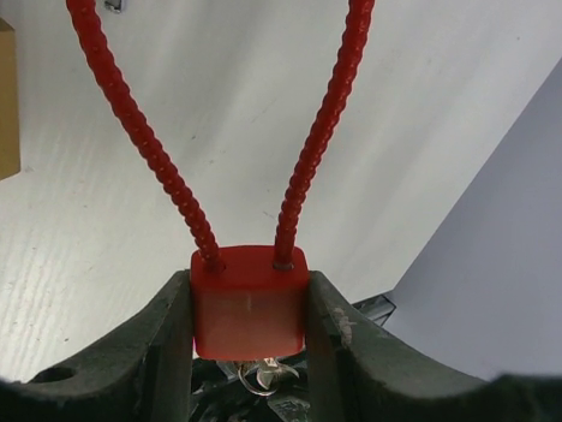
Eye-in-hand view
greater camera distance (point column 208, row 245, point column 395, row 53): point column 395, row 53
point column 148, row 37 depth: 15.9 centimetres
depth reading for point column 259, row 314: 13.1 centimetres
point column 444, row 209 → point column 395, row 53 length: 34.4 centimetres
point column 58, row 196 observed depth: 17.1 centimetres
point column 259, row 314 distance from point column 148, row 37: 10.1 centimetres
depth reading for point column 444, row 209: 58.3 centimetres
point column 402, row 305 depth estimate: 70.2 centimetres
